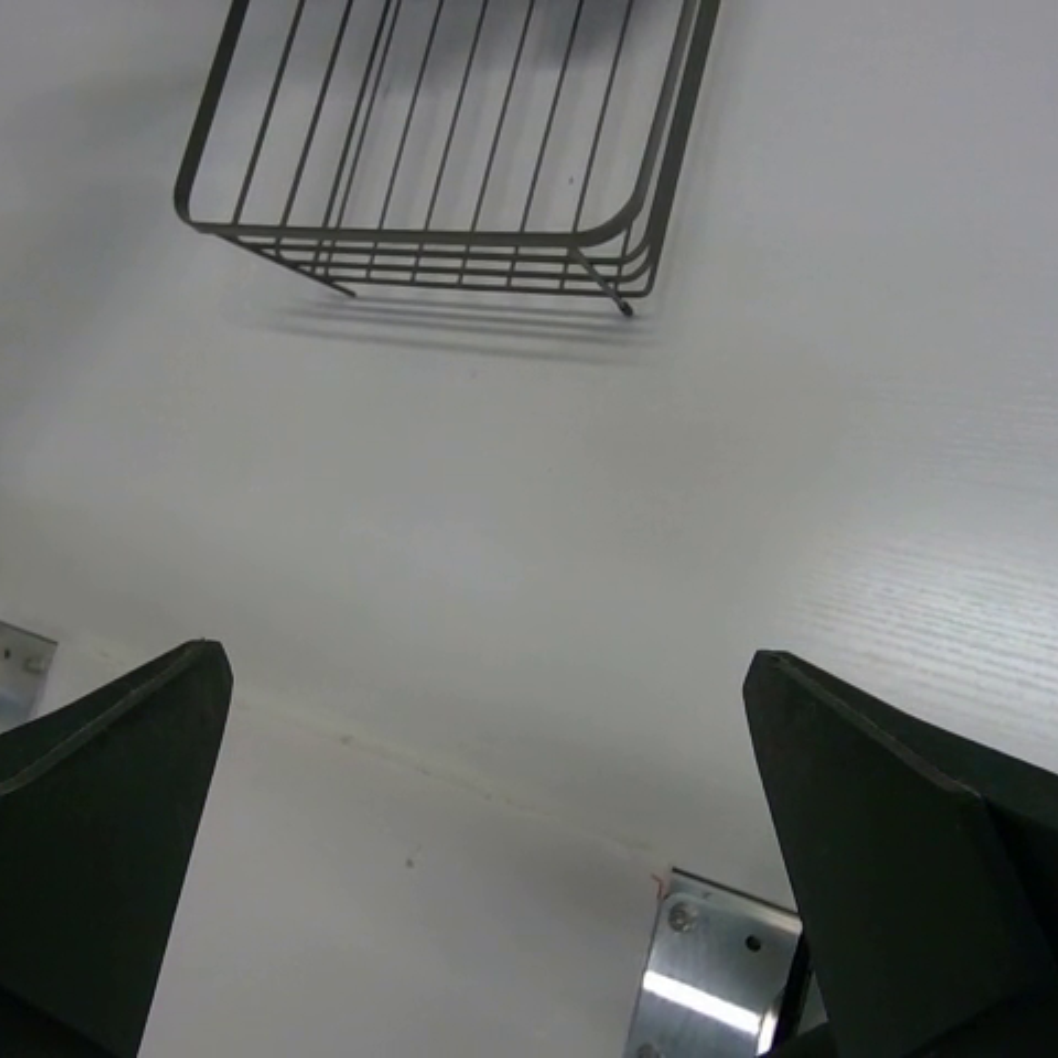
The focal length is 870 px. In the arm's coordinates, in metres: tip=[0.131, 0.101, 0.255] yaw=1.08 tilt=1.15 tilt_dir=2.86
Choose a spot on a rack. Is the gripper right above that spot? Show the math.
Rack: pixel (448, 144)
Going straight down, the gripper lands at: (742, 722)
Gap right in the image ≈ -0.139 m
Gap up in the image ≈ 0.334 m
Image right, in the arm's axes = (cos(yaw), sin(yaw)) = (cos(1.08), sin(1.08)) = (0.471, 0.882)
Image up, in the arm's axes = (-sin(yaw), cos(yaw)) = (-0.882, 0.471)
Move = gap right * image right + gap up * image up = -0.139 * (0.471, 0.882) + 0.334 * (-0.882, 0.471) = (-0.360, 0.035) m
New position = tip + move = (0.131, 0.101) + (-0.360, 0.035) = (-0.229, 0.136) m
Distance to move = sqrt((-0.360)^2 + 0.035^2) = 0.362 m
Lined up (within 0.02 m)? 0.362 >= 0.02, so no
